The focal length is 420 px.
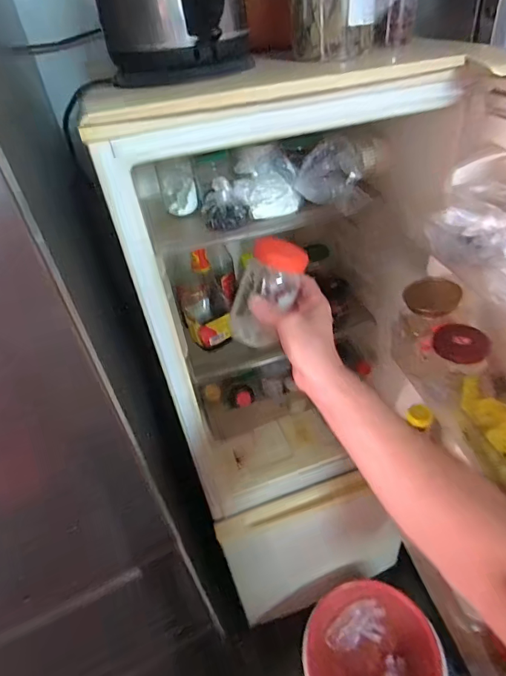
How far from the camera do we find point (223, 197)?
0.724 metres

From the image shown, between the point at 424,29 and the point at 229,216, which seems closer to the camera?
the point at 229,216

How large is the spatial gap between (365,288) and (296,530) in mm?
821

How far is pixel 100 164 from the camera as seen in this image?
448 mm

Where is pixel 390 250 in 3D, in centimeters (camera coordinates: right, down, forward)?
(27.7, -17.6, 82.4)

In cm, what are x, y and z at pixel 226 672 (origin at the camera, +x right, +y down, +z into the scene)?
(-6.9, 88.3, 112.6)

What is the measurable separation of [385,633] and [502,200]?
1138 mm

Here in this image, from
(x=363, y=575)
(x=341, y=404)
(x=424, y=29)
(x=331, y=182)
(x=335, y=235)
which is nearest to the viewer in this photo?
(x=341, y=404)

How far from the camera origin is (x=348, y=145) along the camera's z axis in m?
0.714

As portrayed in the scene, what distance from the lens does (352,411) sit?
408mm

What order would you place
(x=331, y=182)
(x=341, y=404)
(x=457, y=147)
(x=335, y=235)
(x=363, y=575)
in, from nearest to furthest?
(x=341, y=404)
(x=457, y=147)
(x=331, y=182)
(x=335, y=235)
(x=363, y=575)

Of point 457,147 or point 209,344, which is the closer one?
point 457,147

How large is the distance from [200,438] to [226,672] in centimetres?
77.7

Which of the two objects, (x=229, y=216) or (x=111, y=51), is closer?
(x=111, y=51)

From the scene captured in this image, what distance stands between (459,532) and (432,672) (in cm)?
93.5

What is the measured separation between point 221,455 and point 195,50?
817mm

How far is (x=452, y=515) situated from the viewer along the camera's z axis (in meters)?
0.353

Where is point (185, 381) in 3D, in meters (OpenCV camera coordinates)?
(-0.106, 0.067, 0.669)

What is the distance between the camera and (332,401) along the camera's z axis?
0.420 meters

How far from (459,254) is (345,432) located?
0.716 feet

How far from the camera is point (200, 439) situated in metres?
0.787

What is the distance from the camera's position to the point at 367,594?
111.3cm

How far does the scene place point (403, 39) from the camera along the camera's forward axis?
0.530 m
